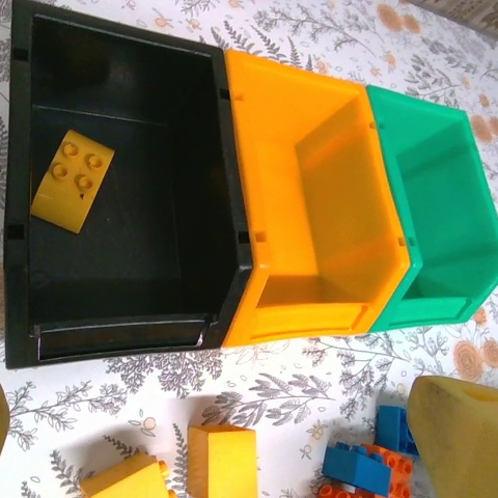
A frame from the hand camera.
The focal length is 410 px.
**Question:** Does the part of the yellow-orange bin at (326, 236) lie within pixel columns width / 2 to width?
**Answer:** Yes

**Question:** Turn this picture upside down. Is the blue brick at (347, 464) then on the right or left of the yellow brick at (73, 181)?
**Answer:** Left

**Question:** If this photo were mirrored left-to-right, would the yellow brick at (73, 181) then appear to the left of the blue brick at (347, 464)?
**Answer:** No

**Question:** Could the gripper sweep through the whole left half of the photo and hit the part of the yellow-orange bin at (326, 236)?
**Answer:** No

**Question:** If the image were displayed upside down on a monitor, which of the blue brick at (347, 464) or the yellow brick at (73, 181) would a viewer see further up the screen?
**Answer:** The blue brick

